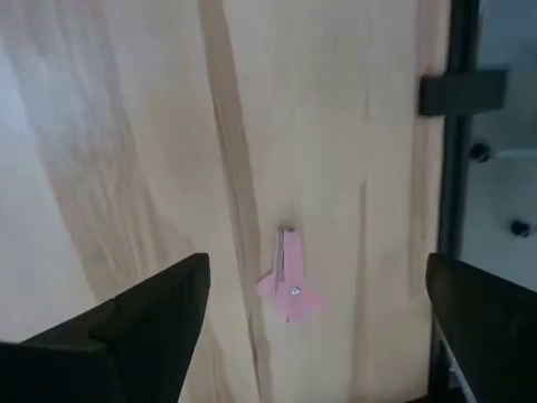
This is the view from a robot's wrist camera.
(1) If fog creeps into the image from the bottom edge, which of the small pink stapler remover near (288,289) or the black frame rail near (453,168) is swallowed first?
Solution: The small pink stapler remover.
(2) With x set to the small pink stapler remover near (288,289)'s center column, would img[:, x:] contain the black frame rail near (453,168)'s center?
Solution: Yes.
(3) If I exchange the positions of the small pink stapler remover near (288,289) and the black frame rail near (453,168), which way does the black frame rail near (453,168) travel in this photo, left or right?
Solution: Left.
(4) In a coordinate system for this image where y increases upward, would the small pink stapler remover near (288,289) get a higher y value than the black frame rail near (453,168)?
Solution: No.
